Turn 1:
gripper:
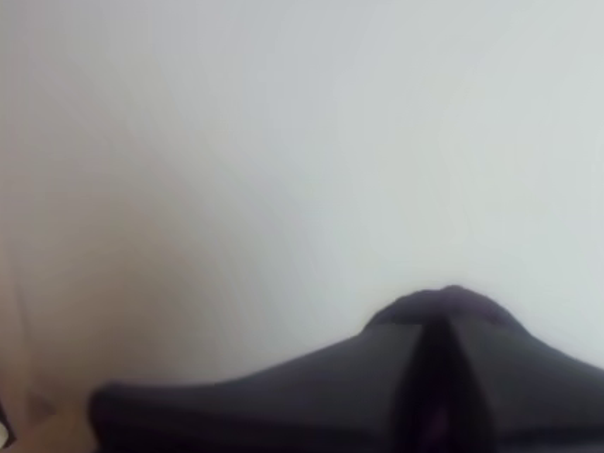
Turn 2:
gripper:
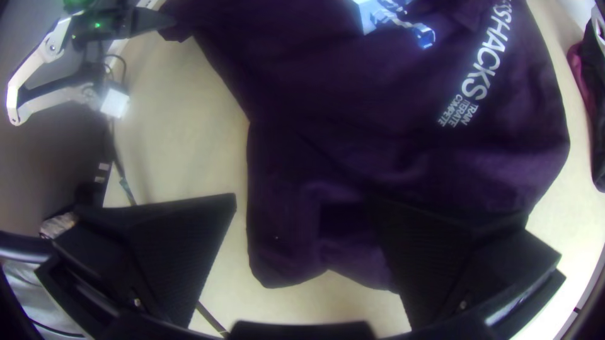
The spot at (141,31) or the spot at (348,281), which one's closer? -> It looks like the spot at (348,281) is nearer.
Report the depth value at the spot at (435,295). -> Close to 0.050 m.
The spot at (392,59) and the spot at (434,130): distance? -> roughly 0.074 m
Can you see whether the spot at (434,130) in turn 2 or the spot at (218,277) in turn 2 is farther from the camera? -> The spot at (218,277) in turn 2 is further away.
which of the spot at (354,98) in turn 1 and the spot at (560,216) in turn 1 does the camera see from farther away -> It would be the spot at (354,98) in turn 1.
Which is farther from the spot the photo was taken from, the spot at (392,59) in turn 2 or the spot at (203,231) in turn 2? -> It's the spot at (392,59) in turn 2.
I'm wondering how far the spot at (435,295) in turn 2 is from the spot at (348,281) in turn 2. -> Somewhere around 0.129 m.
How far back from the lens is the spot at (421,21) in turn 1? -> Maybe 0.522 m.
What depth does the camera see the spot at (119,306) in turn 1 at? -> The spot at (119,306) in turn 1 sits about 0.901 m away.
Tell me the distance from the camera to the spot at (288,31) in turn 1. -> It's roughly 0.605 m from the lens.
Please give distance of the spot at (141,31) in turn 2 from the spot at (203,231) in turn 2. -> About 0.289 m apart.
